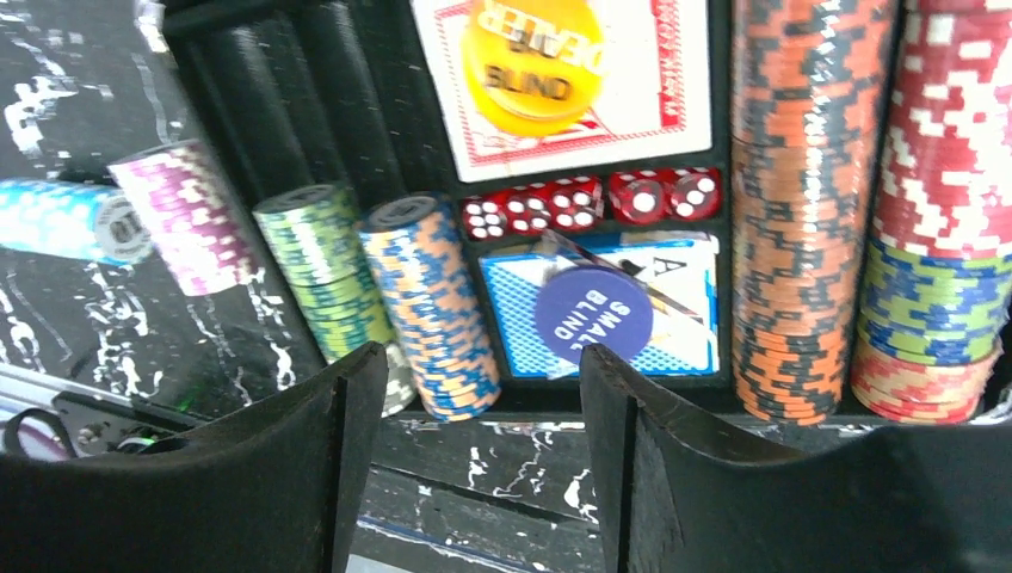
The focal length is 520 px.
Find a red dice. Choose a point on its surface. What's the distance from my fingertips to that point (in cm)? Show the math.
Where the fingertips would meet: pixel (479, 353), depth: about 14.9 cm
Red dice: pixel (578, 202), depth: about 19.3 cm
Ahead = object depth - fingertip depth = 19.3 - 14.9 = 4.4 cm
Right of the fingertips: about 3.4 cm
Down from the fingertips: about -5.1 cm
Total distance = sqrt(ahead^2 + right^2 + down^2) = sqrt(4.4^2 + 3.4^2 + (-5.1)^2) = 7.5 cm
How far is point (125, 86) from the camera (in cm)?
24.3
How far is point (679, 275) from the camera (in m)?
0.197
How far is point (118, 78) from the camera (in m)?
0.241
